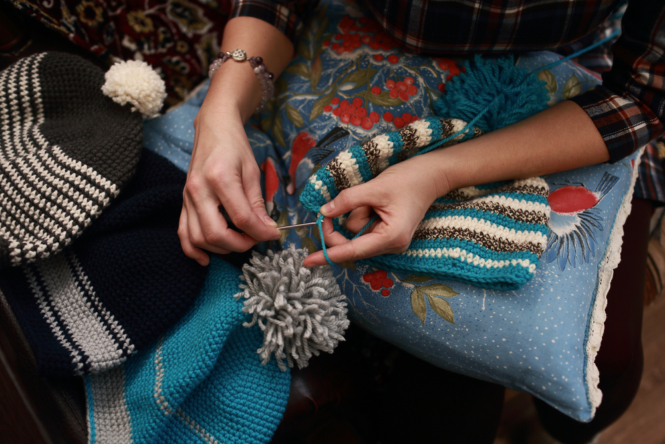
the camera and the cream pom pom at (135, 86) less than 28 centimeters apart? Answer yes or no. no
How far does the teal pom pom at (493, 94) lie from the point of view of this shot? No need to be exact. roughly 41 centimeters
How far does the gray pom pom at (292, 307) sit from the teal pom pom at (493, 94)? No need to be exact. roughly 27 centimeters
Work out how far the surface at (589, 279) is from the camera's viewpoint. No need to be exact. roughly 40 centimeters
From the camera, how far is the gray pom pom at (292, 307)? No need to be exact. roughly 38 centimeters
Depth of the surface at (626, 339) from the viewer? No need to be exact. roughly 48 centimeters
What is the depth value of the surface at (80, 315)? No need to be exact. roughly 38 centimeters
For this image, determine the depth of the surface at (126, 92). No need to be exact. roughly 43 centimeters
